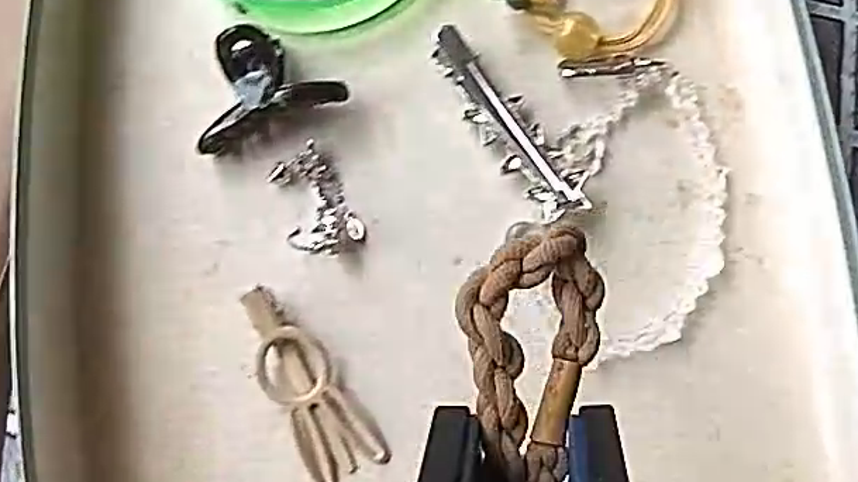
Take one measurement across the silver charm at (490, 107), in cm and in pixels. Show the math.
Actual span ≈ 6.0 cm
Edges: (438, 36), (569, 213)
Span in the image = √((569 − 438)² + (213 − 36)²) = 220 px
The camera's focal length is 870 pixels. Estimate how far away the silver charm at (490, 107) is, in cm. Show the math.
Distance from the camera = focal length × actual span / span in the image = 870 × 6.0 / 220 = 23.7 cm
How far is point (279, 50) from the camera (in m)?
0.226
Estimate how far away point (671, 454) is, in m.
0.224
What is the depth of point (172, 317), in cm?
22.0
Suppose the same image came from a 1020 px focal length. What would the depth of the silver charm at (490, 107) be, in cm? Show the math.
Distance from the camera = focal length × actual span / span in the image = 1020 × 6.0 / 220 = 27.8 cm
